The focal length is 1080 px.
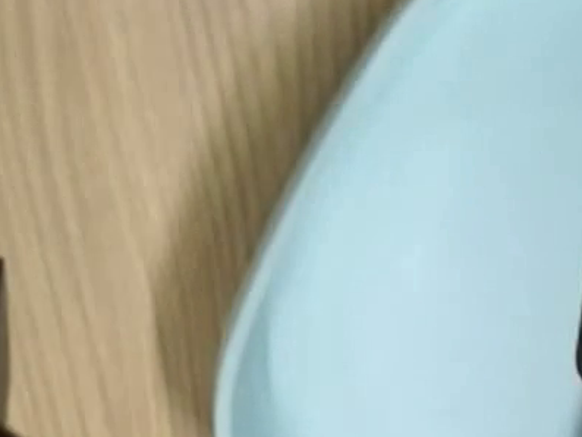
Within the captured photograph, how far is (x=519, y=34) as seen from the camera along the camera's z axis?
265 mm

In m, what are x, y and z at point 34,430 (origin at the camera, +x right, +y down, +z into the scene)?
(-0.065, 0.054, 0.266)

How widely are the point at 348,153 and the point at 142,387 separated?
7.7 cm

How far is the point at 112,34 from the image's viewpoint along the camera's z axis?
0.782 ft

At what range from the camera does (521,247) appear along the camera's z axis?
28.6 cm

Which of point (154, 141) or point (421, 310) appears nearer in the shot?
point (154, 141)

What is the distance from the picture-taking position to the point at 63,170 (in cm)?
24.6

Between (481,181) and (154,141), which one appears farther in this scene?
(481,181)

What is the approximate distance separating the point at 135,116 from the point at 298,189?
0.041 m

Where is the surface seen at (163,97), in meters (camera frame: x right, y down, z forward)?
(-0.030, -0.028, 0.247)

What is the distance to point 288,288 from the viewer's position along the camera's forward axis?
27.0 cm

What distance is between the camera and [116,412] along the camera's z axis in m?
0.270

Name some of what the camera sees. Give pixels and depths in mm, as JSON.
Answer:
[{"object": "tray", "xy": [437, 245], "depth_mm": 279}]

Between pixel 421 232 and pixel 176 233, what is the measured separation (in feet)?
0.201

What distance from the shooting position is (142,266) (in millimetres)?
259

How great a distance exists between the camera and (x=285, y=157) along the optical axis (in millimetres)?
261

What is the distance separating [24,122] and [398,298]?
0.344 feet
